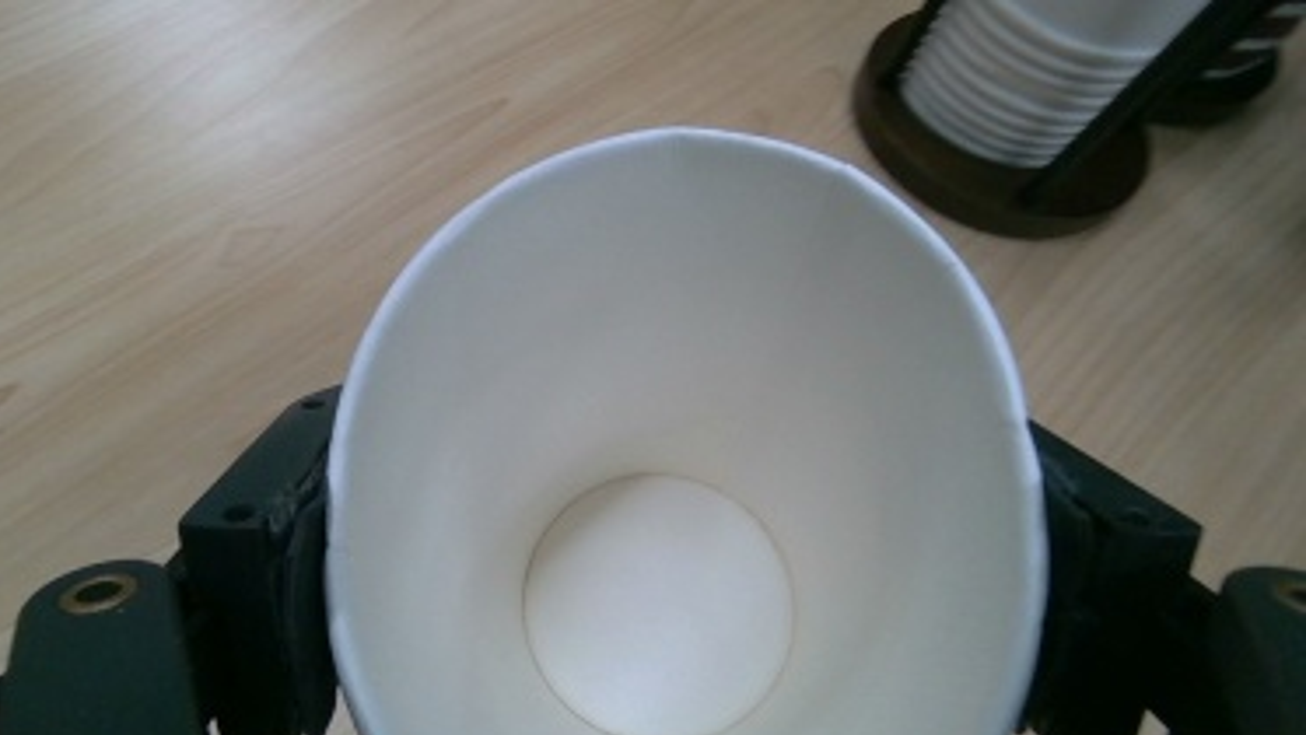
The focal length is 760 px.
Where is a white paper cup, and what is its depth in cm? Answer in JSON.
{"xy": [684, 554], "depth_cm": 13.1}
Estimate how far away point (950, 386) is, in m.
0.080
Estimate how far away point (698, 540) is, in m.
0.133
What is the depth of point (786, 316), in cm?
9.4
